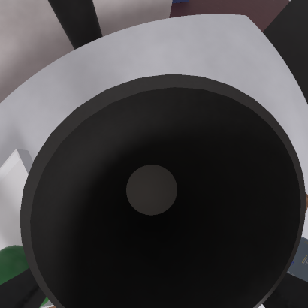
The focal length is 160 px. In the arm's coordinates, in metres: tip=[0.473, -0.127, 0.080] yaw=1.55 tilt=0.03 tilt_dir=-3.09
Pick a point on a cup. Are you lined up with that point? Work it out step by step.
Cup: pixel (163, 223)
Spot straight below the gripper: (145, 222)
Offset right in the image ≈ 0.014 m
Offset up in the image ≈ 0.007 m
Image right, in the arm's axes = (cos(yaw), sin(yaw)) = (cos(1.55), sin(1.55)) = (0.021, 1.000)
Image up, in the arm's axes = (-sin(yaw), cos(yaw)) = (-1.000, 0.021)
Move = offset right × image right + offset up × image up = 0.014 × (0.021, 1.000) + 0.007 × (-1.000, 0.021) = (-0.007, 0.014) m
Goal = tip + move = (0.473, -0.127) + (-0.007, 0.014) = (0.466, -0.113) m
Length of the move = √((-0.007)² + 0.014²) = 0.016 m
Lined up (within 0.02 m)? 0.016 < 0.02, so yes
